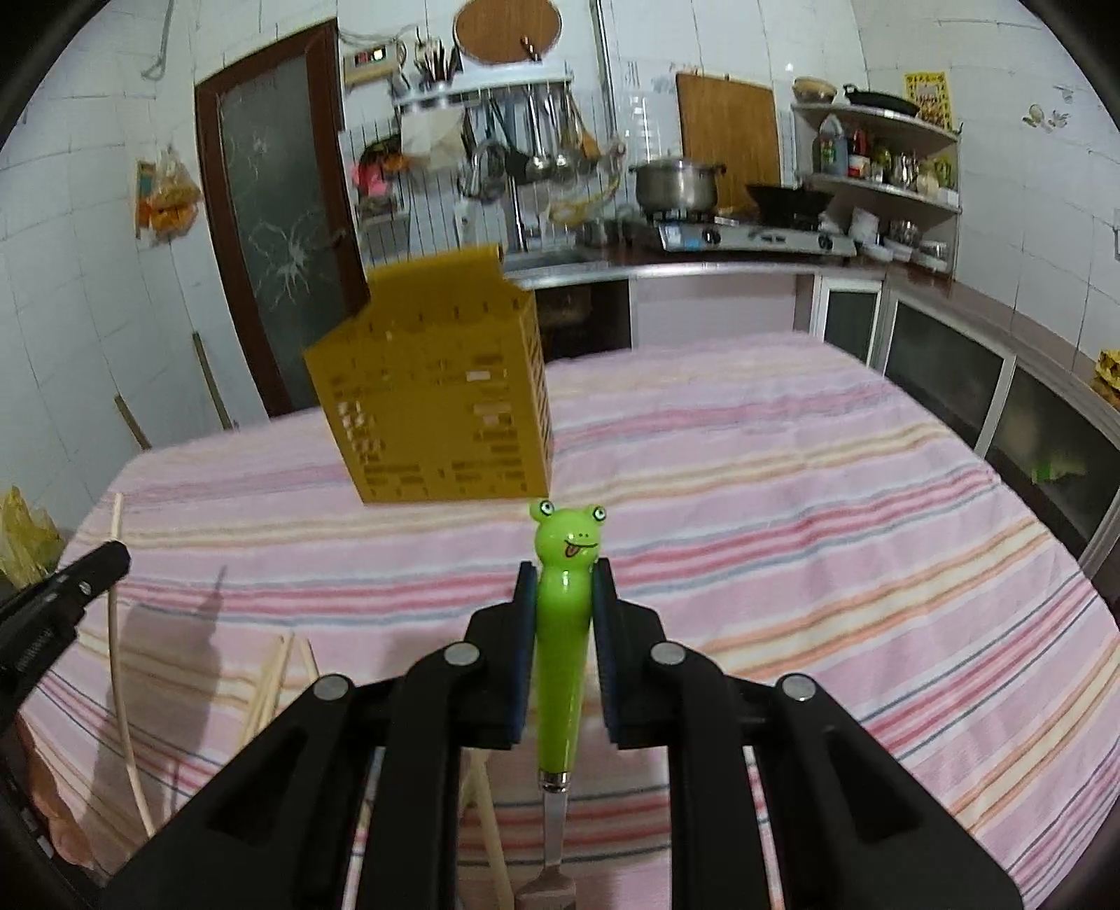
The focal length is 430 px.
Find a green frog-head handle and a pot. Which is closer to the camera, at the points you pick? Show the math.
Green frog-head handle: pixel (565, 542), depth ≈ 11.2 cm
Pot: pixel (670, 185), depth ≈ 100.1 cm
Depths: 11.2 < 100.1
Closer: green frog-head handle
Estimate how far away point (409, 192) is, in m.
1.215
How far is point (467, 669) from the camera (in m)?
0.071
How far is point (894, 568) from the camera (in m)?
0.194
